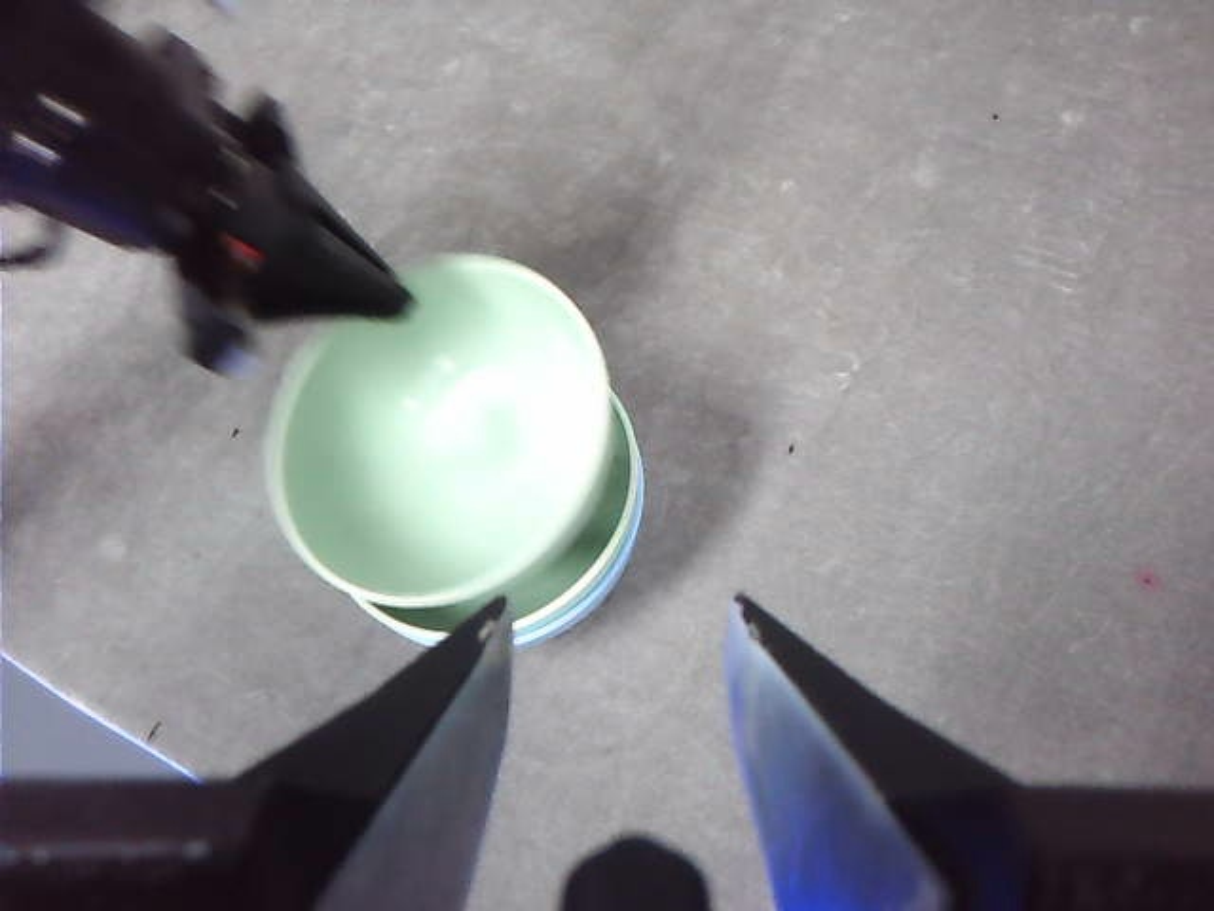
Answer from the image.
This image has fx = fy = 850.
Input: Could a parallel gripper set to 30cm close around the top bowl? (yes/no)
Output: yes
Input: Range to the top bowl?
Output: around 35.3cm
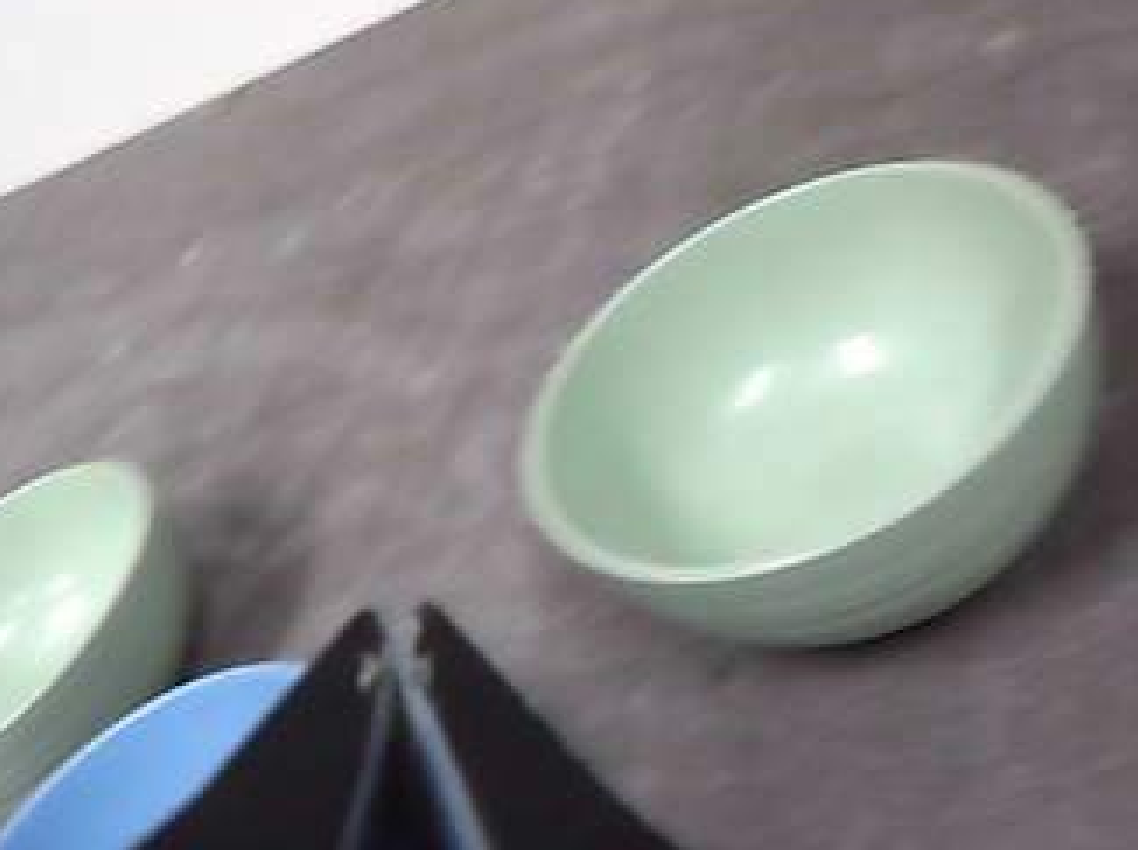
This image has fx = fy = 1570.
Input: Range to the top bowl seen at (817, 421)?
Output: around 41.7cm
